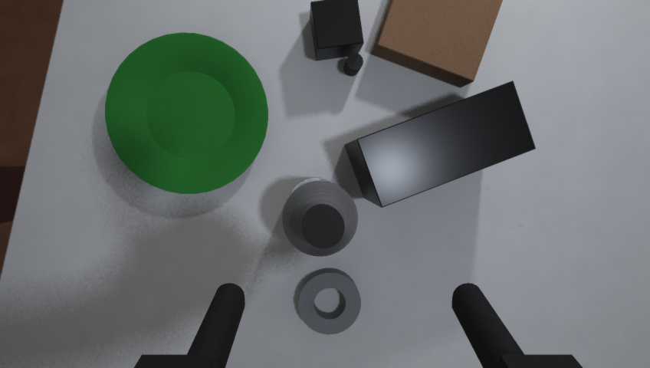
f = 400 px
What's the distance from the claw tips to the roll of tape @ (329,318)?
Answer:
254 mm
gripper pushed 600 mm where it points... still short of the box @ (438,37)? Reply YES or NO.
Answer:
NO
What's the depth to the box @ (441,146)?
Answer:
324 mm
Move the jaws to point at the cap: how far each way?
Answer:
right 17 mm / up 90 mm
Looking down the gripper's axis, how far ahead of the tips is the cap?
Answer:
253 mm
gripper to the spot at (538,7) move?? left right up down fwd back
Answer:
right 214 mm / up 147 mm / forward 309 mm
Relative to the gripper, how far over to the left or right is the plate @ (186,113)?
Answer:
left 147 mm
